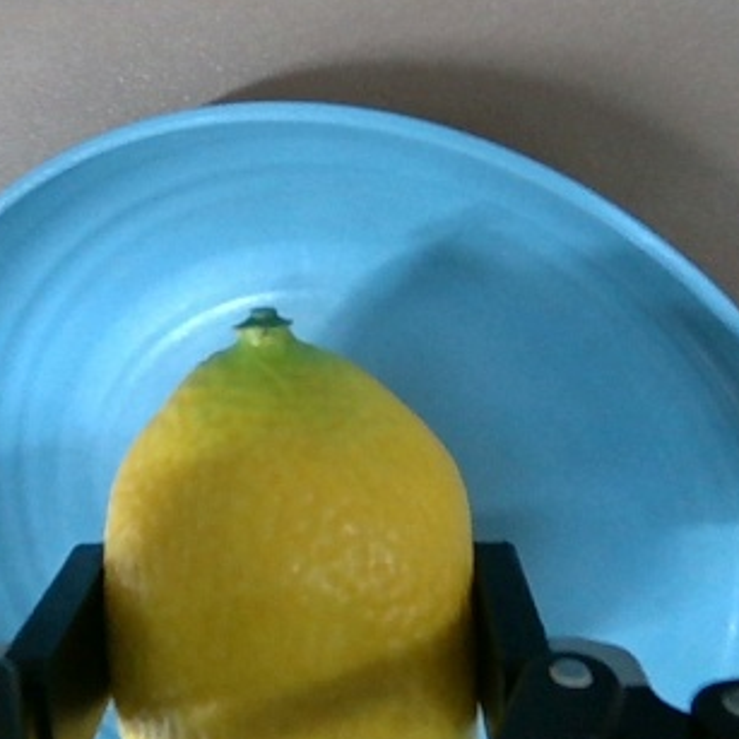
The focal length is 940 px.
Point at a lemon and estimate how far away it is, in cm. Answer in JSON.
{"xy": [290, 583], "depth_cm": 11.8}
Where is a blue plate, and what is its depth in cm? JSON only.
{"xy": [639, 383], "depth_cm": 16.1}
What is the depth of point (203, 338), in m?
0.181
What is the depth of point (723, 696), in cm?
10.7
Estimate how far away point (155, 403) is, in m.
0.188
